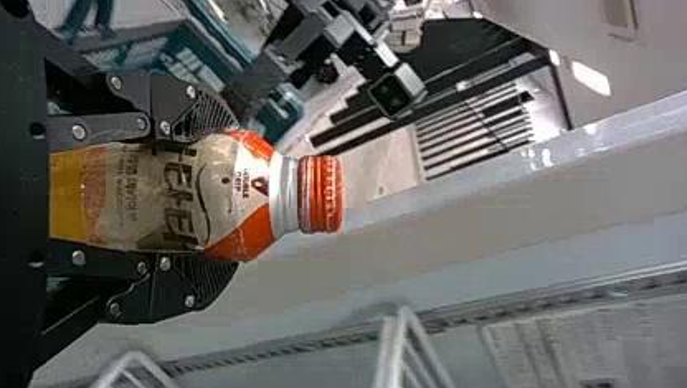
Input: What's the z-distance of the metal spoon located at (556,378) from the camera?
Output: I don't see a metal spoon.
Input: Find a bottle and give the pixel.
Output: (241,195)
